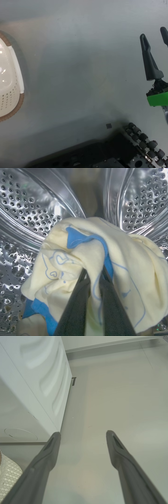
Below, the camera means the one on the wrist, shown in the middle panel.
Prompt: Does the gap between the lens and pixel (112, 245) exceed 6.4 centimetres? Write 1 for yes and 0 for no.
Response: 1

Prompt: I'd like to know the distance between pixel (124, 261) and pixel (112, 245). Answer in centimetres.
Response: Somewhere around 1.7 centimetres.

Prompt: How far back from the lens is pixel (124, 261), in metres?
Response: I'd say 0.095 metres.

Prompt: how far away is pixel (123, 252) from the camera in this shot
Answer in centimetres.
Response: Close to 10.0 centimetres.

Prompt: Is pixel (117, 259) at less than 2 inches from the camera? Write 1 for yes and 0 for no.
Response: 0

